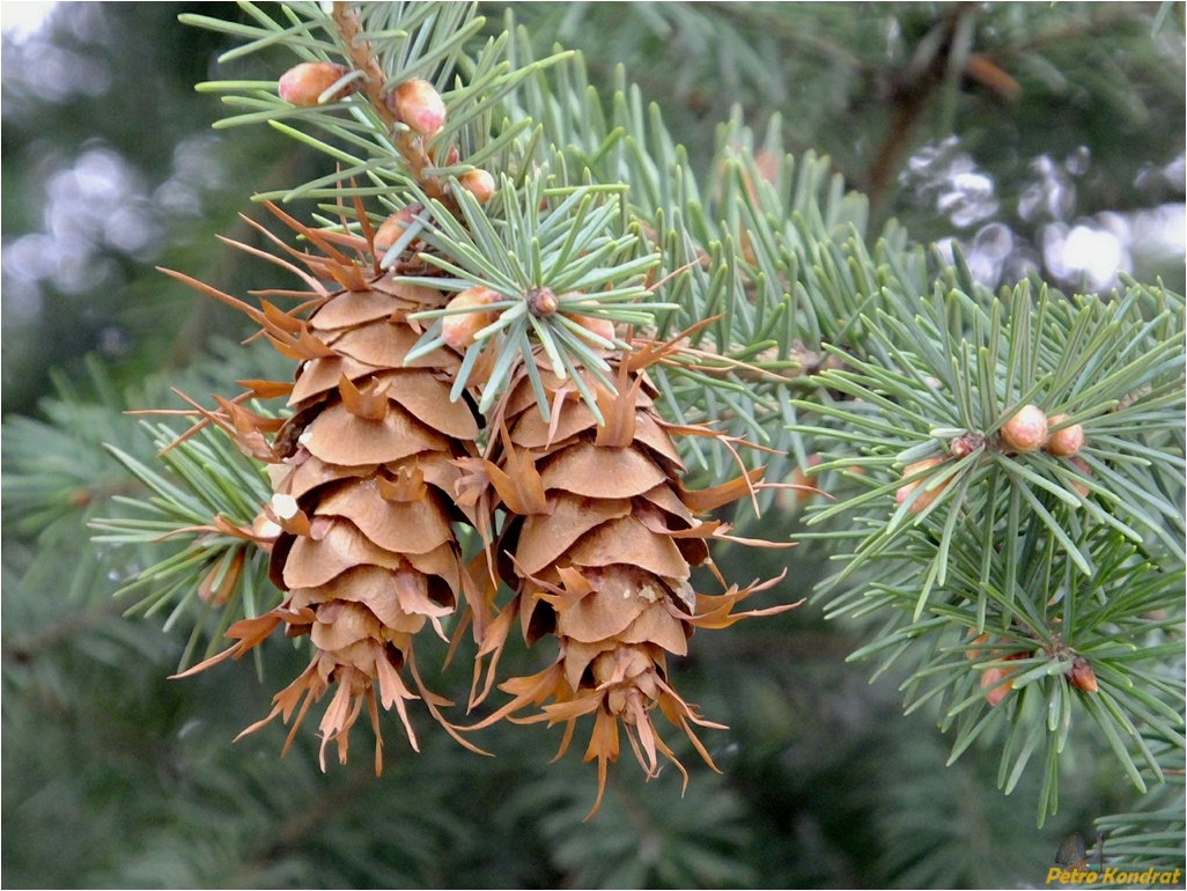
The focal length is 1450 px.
- the hanging pine cone at pixel <355, 487> span (mm): 69
